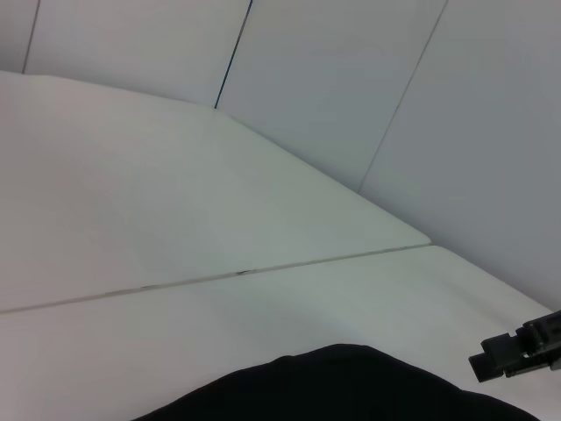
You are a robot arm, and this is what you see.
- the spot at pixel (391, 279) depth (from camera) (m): 0.64
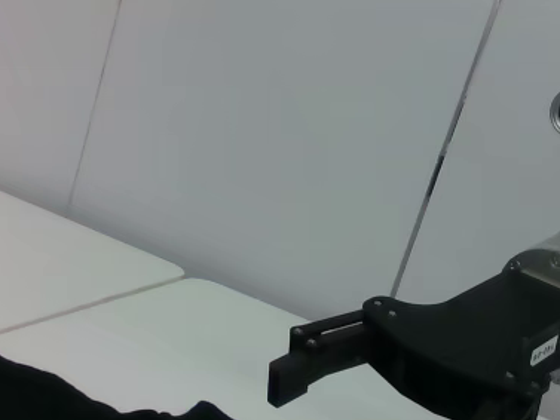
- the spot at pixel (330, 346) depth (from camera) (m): 0.40
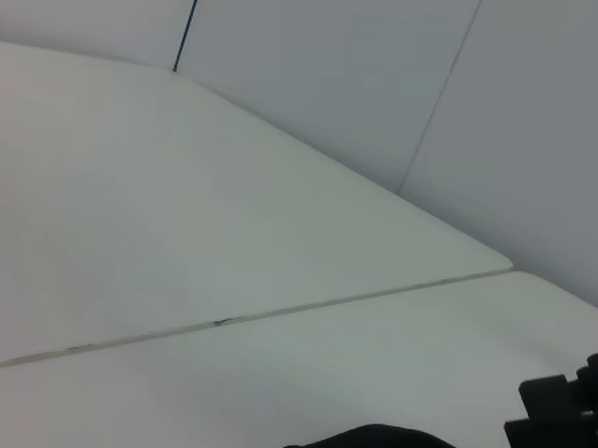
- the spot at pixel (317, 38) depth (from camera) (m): 1.01
